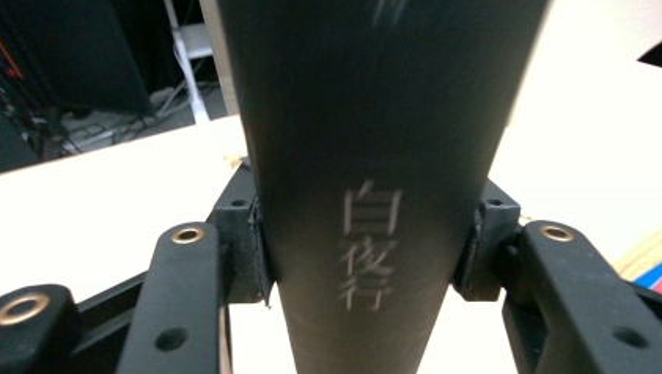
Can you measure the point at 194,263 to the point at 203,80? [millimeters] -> About 2109mm
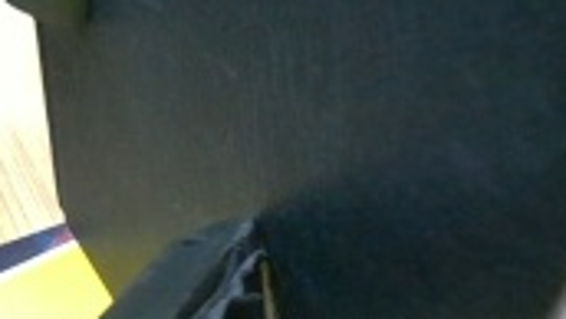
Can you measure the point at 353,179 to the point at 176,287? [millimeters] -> About 25mm
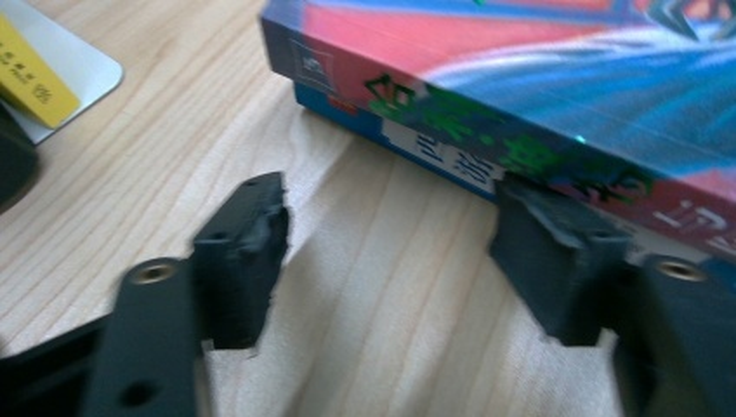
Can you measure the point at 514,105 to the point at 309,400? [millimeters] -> About 81mm
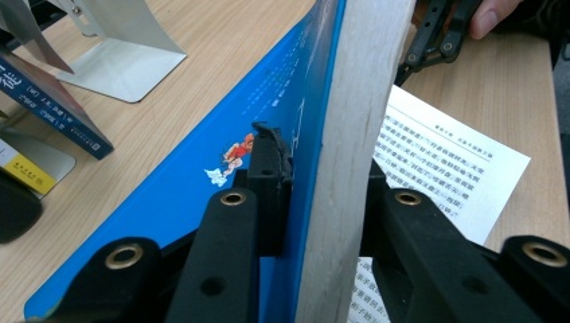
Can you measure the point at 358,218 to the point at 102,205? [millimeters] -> About 218mm
